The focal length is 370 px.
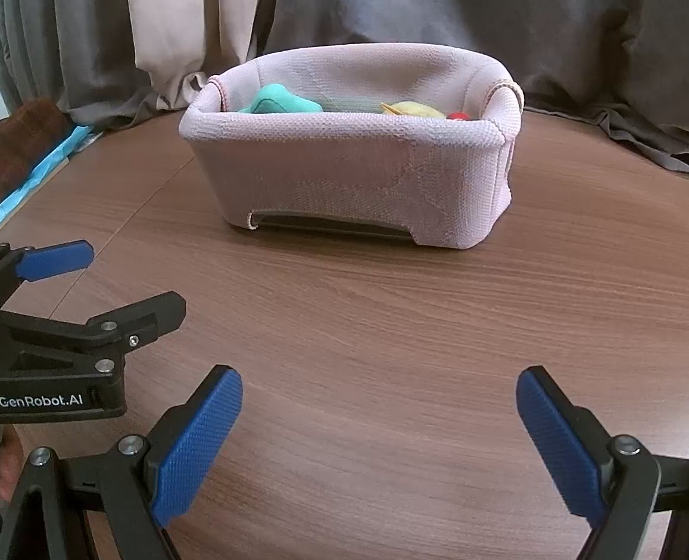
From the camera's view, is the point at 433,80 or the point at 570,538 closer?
the point at 570,538

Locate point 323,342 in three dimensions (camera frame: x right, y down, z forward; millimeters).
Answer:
(-13, 37, 215)

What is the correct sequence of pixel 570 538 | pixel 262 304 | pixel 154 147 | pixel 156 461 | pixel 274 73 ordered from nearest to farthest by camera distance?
pixel 156 461
pixel 570 538
pixel 262 304
pixel 274 73
pixel 154 147

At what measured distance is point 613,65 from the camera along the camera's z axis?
1.066ft

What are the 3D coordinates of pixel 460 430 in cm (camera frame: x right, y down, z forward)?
(5.7, 7.7, 16.8)

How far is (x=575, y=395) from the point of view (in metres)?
0.17

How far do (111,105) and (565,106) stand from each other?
801mm

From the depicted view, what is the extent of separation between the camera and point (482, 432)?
16.5cm

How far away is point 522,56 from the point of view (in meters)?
0.37

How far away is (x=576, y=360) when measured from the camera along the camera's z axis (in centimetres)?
18.1

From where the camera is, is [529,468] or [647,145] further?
[647,145]

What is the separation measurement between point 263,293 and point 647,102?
1.620 ft

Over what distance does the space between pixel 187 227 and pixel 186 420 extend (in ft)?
0.87

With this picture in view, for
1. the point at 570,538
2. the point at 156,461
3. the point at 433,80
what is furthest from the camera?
the point at 433,80

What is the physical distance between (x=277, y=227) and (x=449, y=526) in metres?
0.24

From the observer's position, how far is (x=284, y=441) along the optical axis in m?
0.18

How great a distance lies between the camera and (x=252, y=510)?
0.15 meters

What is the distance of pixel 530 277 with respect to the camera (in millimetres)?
228

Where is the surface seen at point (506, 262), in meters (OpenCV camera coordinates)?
(0.114, -0.012, 0.240)

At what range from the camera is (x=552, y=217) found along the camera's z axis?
269 mm

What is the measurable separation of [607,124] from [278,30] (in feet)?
1.57

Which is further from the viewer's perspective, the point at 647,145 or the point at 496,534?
the point at 647,145

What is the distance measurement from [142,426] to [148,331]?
95mm
